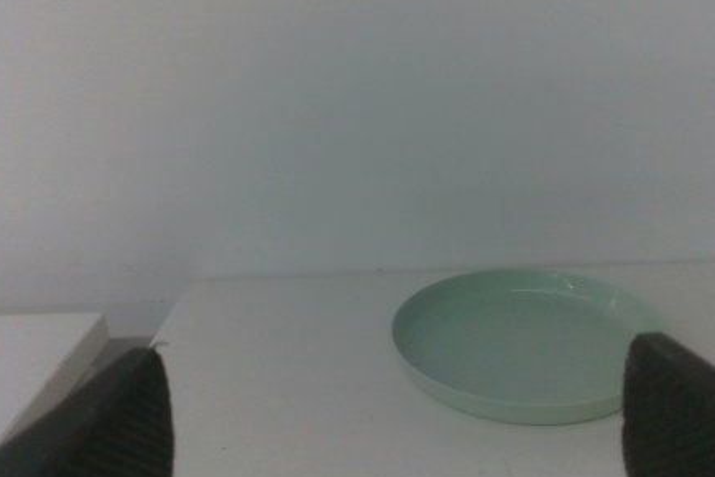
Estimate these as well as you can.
- jaw tips to the mint green bowl at x=530, y=344 forward along the tool axis (cm): 34
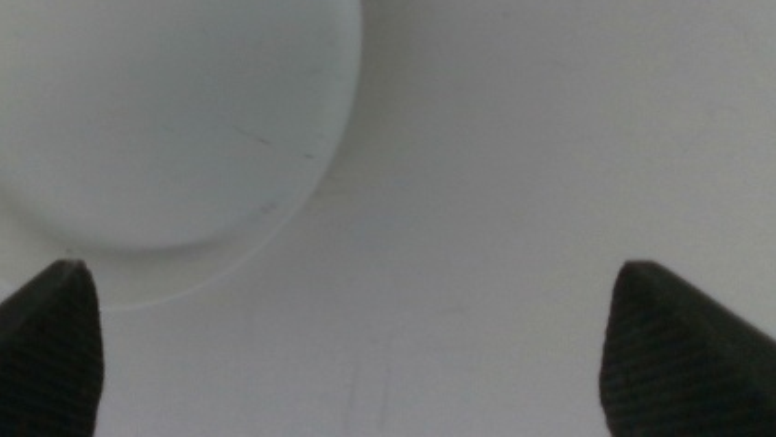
- jaw tips to the white bowl at x=131, y=50 forward along the tool axis (cm): 20
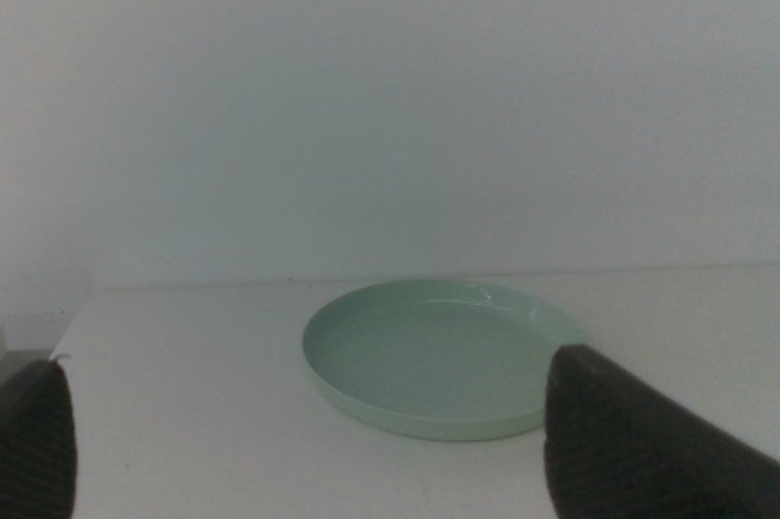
- jaw tips to the green bowl at x=446, y=351 forward along the tool axis (cm): 35
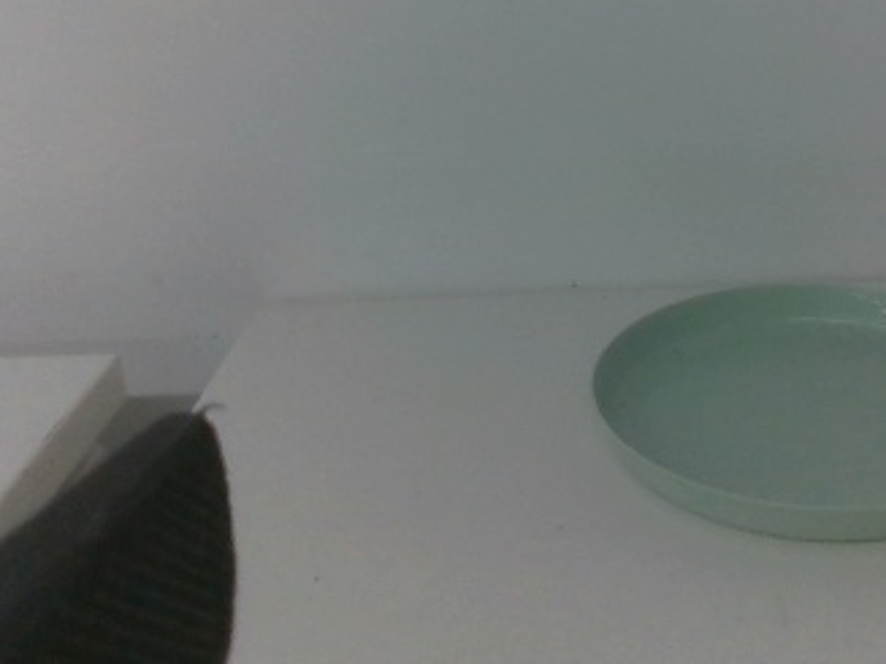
- jaw tips to the green bowl at x=822, y=407 forward along the tool axis (cm): 34
